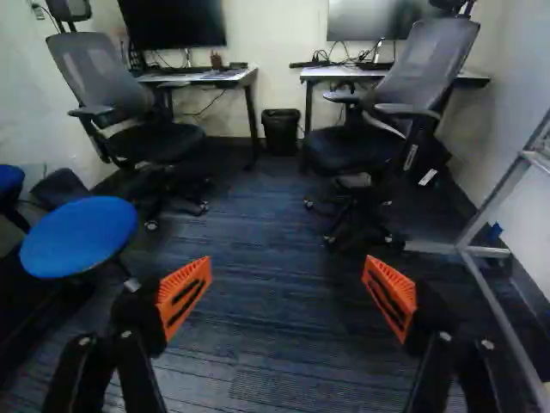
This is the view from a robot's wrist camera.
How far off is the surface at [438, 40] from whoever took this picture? ~80cm
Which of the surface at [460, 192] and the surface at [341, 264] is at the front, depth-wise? the surface at [341, 264]
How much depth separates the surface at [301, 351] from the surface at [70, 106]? ~56cm
